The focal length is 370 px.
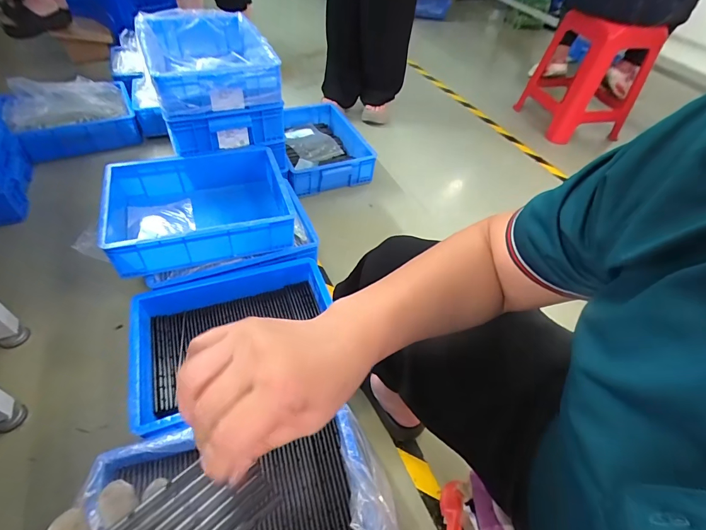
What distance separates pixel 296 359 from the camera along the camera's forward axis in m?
0.222

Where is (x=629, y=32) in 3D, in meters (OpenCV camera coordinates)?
(0.948, -0.797, 1.270)

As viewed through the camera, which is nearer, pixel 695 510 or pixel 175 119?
pixel 695 510

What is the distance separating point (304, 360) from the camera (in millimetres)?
226

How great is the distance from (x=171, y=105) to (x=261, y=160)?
0.258m

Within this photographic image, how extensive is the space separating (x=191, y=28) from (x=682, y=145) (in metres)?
1.405

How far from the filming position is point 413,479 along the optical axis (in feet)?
2.296

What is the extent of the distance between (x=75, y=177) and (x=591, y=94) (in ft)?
6.380

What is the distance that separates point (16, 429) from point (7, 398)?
0.074m

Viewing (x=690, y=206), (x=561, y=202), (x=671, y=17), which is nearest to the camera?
(x=690, y=206)

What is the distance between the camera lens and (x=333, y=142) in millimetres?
1478

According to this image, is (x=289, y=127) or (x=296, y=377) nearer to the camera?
(x=296, y=377)

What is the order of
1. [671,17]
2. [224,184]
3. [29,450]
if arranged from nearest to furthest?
1. [29,450]
2. [224,184]
3. [671,17]

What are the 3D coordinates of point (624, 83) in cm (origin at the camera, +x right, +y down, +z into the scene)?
(106.8, -71.3, 145.6)

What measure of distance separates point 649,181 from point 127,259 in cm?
88.0

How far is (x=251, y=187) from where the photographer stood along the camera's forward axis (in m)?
1.082

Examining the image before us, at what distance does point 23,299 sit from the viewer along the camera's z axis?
84.5cm

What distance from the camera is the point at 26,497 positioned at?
0.646 metres

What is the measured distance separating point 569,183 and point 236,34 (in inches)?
51.91

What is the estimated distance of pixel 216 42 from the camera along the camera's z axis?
1.245m

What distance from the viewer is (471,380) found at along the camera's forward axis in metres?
0.418

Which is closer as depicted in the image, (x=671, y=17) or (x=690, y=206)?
(x=690, y=206)

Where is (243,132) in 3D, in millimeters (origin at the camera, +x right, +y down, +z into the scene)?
(-313, -375, 1052)
